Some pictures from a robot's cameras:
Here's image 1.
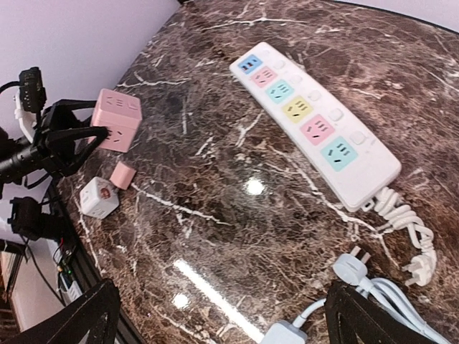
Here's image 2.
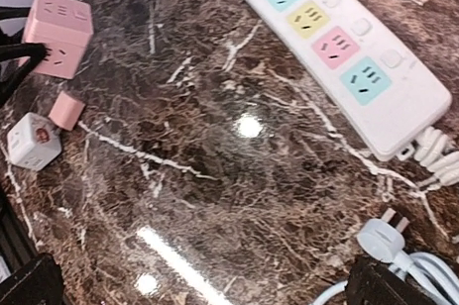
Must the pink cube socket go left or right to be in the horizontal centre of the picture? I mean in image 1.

right

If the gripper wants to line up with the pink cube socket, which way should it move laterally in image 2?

left

